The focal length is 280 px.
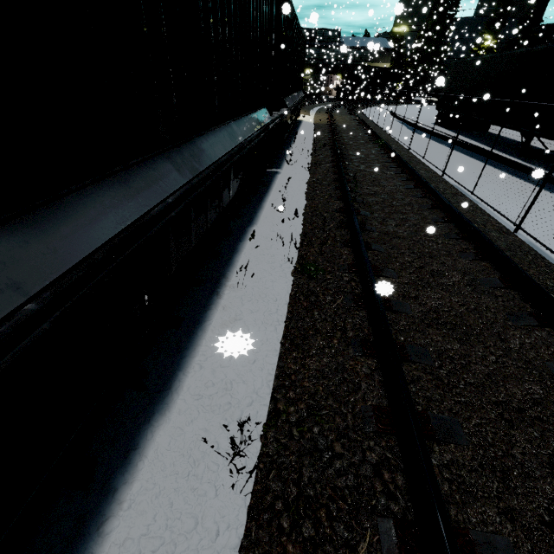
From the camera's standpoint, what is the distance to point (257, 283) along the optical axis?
3648mm

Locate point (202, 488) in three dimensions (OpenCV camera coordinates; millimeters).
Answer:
(-489, 1398, 1829)

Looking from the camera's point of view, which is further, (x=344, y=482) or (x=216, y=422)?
(x=216, y=422)

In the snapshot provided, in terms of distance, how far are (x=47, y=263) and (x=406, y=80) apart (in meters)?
60.1

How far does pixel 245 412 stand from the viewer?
2.28 m

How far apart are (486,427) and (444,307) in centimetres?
149

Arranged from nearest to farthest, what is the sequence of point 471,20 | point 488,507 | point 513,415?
point 488,507 → point 513,415 → point 471,20

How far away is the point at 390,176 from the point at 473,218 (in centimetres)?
306

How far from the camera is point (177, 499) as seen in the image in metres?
1.78

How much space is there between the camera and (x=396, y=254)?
4.43m

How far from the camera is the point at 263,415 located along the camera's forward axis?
7.55ft

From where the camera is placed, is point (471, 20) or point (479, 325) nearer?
point (479, 325)

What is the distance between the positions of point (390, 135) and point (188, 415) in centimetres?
1799

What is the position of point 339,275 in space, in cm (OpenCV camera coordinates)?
(87, -2, 384)

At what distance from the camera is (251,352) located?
9.11 ft

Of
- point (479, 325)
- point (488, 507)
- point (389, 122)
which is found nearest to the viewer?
point (488, 507)

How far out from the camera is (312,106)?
29.6 m

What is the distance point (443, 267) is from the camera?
418cm

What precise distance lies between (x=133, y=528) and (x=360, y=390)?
1.82 m

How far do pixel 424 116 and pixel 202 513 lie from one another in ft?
103

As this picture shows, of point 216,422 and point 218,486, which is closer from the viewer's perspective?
point 218,486

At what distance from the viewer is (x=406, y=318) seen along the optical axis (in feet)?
10.5

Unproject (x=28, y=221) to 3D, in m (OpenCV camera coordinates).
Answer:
(-1.03, -0.23, 1.15)
